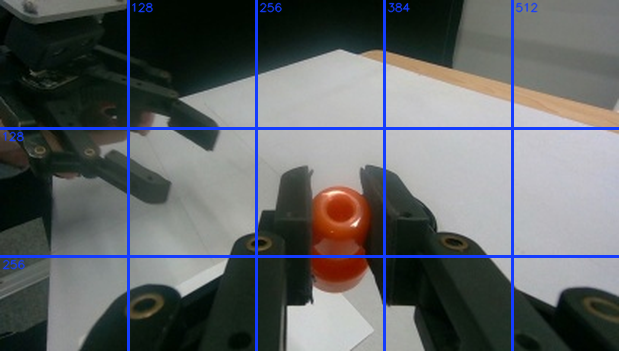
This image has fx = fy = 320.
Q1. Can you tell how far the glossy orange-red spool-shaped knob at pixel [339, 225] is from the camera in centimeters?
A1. About 8.7 centimetres

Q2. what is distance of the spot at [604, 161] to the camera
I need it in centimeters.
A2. About 28.5 centimetres

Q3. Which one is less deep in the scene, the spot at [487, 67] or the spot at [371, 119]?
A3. The spot at [371, 119]

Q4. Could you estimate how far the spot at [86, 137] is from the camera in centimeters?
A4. About 19.1 centimetres

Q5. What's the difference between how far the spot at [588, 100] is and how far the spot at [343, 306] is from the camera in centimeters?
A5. About 114.3 centimetres

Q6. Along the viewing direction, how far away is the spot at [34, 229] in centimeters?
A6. About 125.1 centimetres

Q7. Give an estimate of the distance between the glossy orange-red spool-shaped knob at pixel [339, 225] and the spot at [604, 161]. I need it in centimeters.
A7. About 32.8 centimetres

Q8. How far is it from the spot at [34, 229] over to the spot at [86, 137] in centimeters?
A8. About 144.6 centimetres

